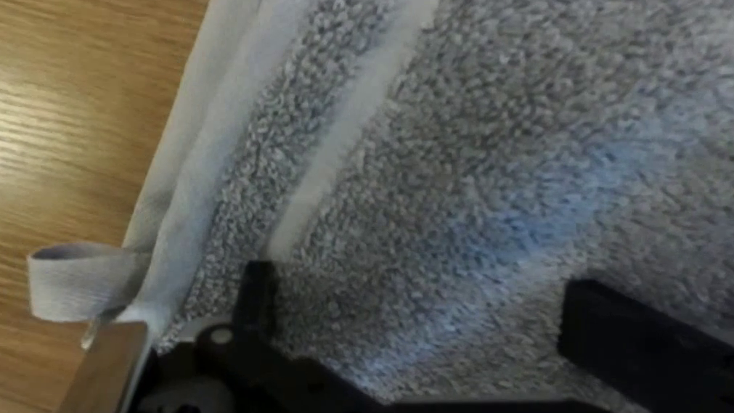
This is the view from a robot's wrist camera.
Input: What's the straight distance from the folded grey terry towel near (470, 155) over to the spot at pixel (292, 138)? Tell me briefly. It may not be in the frame, in which case answer "missing".
Output: Approximately 4.8 centimetres.
Input: Is the spot at pixel (201, 212) at less than 8 centimetres from the camera? Return a boolean.
Output: false
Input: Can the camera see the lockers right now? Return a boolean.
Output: false
